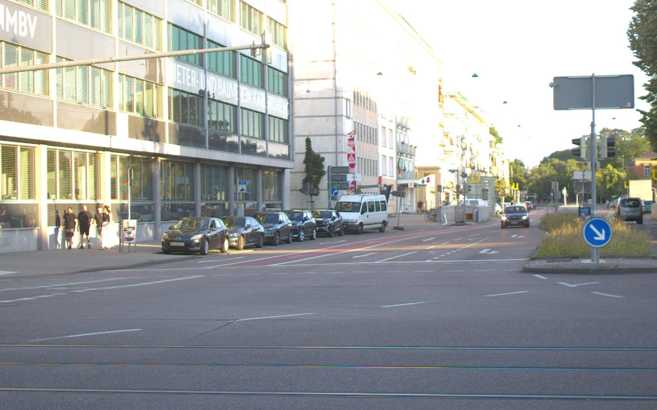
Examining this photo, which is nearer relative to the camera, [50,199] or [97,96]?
[50,199]

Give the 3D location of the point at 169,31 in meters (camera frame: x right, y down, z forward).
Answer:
(-7.91, -8.59, 61.38)

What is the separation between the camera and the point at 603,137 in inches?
1215

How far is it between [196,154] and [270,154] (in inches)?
504

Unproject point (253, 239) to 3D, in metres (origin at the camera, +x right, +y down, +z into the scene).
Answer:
(-3.28, 1.51, 53.90)

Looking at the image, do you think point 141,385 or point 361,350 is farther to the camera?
point 361,350

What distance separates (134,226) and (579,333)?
116 ft

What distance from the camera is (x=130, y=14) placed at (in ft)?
181

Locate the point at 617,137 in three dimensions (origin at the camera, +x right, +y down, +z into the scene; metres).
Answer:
(7.21, -1.67, 30.72)

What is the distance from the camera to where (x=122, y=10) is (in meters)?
55.1

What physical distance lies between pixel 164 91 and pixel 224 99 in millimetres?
9832

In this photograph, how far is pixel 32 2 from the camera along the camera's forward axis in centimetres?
4607

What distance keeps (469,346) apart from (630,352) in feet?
5.26

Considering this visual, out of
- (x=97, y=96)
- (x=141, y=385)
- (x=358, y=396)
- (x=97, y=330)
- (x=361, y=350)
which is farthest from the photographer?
(x=97, y=96)

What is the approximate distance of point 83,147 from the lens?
5173 cm

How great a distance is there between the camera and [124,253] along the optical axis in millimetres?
44284

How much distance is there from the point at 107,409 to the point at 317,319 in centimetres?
677

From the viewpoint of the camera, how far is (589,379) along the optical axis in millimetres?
10195

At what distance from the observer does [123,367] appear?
11.3 metres

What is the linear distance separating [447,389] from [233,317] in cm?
665

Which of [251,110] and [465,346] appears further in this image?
[251,110]

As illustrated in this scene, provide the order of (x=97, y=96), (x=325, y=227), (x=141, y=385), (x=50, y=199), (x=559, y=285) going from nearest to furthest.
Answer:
(x=141, y=385), (x=559, y=285), (x=50, y=199), (x=97, y=96), (x=325, y=227)

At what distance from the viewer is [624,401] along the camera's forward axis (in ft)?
30.1
